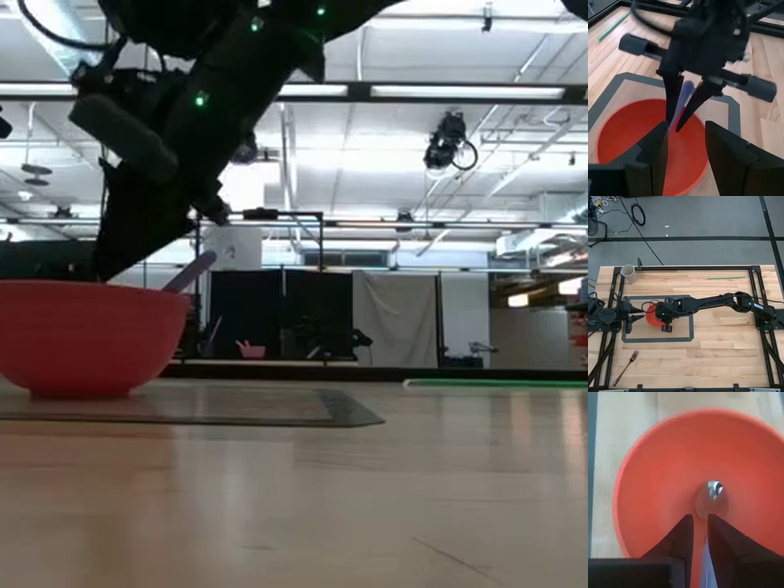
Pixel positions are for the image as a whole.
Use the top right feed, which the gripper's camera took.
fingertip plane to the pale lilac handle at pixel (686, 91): 15.2 centimeters
